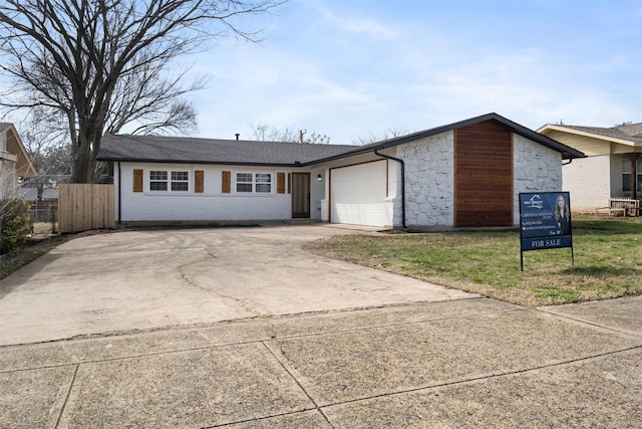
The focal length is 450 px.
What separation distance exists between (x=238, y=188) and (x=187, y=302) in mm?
17011

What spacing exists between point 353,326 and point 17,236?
9.79 m

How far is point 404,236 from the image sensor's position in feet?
46.3

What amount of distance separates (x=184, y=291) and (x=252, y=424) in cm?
383

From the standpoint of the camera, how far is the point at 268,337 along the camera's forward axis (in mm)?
4094

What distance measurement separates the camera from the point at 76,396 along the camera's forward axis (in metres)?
2.88

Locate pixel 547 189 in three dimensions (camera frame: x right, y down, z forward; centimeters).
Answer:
(922, -102, 1853)

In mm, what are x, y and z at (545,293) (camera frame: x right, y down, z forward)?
(2877, 1017, 5836)

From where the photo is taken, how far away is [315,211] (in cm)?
2334

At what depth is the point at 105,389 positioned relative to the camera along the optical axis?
2.98 m

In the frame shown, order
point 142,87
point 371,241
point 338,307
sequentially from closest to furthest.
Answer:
1. point 338,307
2. point 371,241
3. point 142,87

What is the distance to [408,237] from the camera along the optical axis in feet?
45.1

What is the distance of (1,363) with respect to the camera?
3449mm

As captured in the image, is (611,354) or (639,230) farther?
(639,230)

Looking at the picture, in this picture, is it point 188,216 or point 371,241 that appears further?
point 188,216

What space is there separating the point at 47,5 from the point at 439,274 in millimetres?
18723

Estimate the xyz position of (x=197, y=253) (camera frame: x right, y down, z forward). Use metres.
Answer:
(-2.81, 0.89, 10.30)

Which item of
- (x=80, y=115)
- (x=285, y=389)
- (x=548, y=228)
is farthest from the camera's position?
(x=80, y=115)

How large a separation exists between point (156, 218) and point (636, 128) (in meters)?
27.4

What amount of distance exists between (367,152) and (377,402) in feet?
46.6

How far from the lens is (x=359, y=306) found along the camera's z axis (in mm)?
5258

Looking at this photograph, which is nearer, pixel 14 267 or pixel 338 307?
pixel 338 307

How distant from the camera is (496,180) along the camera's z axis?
17.6 metres
